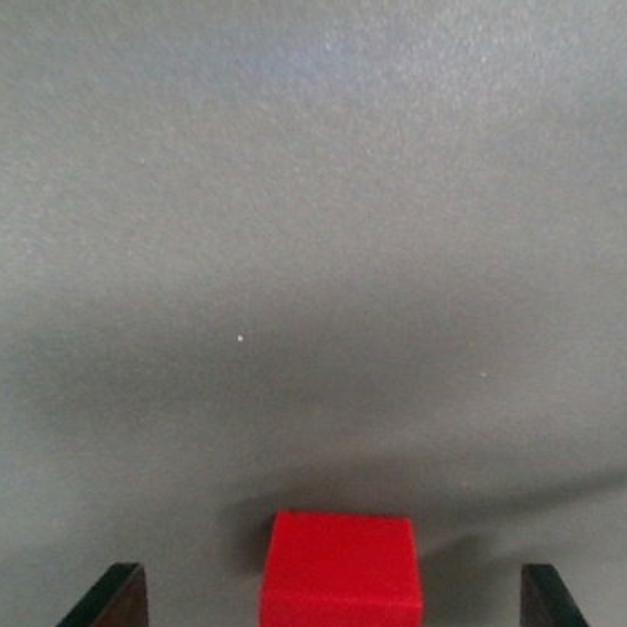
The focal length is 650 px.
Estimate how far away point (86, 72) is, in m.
0.139
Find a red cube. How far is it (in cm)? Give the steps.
Pixel: (342, 592)
Opposite edges: (261, 616), (420, 624)
Apparent size = sqrt((420 - 261)^2 + (624 - 616)^2) = 159 px
Real size: about 3.4 cm
Depth = focal length * real size / apparent size = 650 * 3.4 / 159 = 13.9 cm
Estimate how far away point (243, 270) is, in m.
0.151
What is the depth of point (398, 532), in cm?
16.1
